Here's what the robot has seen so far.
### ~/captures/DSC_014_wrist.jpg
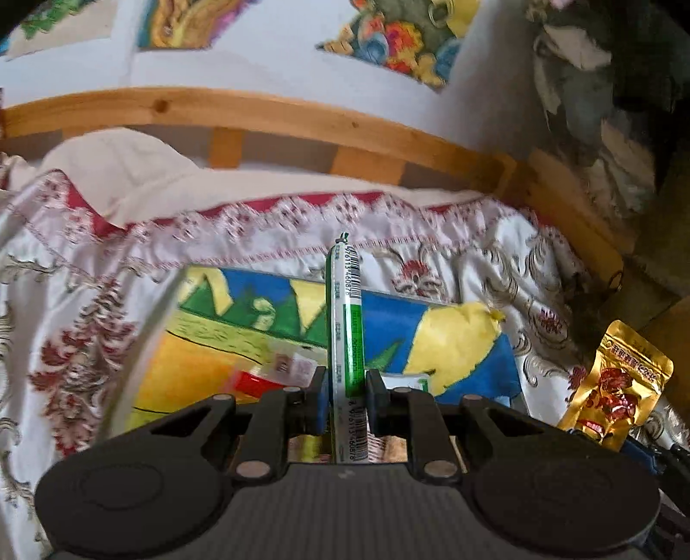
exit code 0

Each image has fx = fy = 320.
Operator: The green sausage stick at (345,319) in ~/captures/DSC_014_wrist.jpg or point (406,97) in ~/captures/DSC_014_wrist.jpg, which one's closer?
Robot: The green sausage stick at (345,319) in ~/captures/DSC_014_wrist.jpg
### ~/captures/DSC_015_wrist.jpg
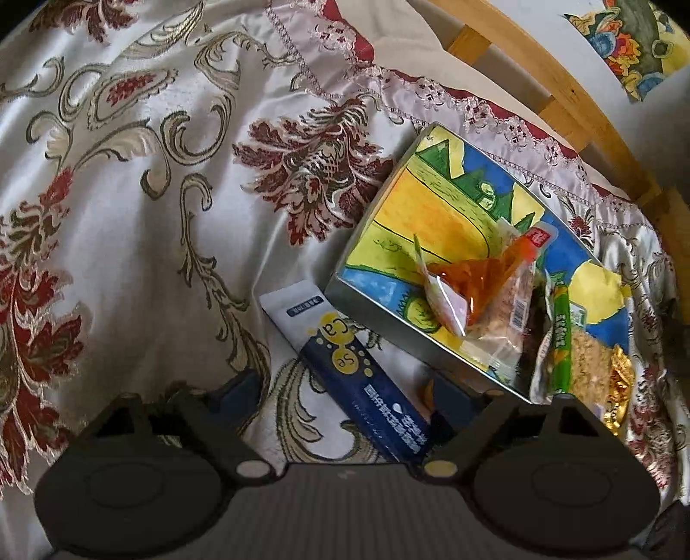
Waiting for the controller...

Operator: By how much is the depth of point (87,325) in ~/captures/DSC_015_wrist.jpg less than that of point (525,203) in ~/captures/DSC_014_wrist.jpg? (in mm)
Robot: 429 mm
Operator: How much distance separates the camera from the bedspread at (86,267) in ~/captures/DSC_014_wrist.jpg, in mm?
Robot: Roughly 280 mm
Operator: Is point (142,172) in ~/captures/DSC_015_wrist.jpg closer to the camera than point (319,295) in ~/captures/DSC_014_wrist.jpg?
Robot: Yes
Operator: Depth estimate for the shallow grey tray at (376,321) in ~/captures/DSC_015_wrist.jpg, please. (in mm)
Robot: Roughly 204 mm
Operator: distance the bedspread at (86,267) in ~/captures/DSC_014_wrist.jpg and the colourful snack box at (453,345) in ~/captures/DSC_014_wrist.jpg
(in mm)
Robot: Roughly 434 mm
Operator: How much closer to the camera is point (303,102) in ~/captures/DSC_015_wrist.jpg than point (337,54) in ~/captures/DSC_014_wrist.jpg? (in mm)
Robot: 111 mm
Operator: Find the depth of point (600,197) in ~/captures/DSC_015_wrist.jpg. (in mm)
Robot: Roughly 415 mm
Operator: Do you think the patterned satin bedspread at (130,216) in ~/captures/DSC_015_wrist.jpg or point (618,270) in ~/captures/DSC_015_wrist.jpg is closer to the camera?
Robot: The patterned satin bedspread at (130,216) in ~/captures/DSC_015_wrist.jpg
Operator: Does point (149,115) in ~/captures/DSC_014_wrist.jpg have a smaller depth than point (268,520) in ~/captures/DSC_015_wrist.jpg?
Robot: No
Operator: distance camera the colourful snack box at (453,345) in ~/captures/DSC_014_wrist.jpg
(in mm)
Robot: Roughly 338 mm
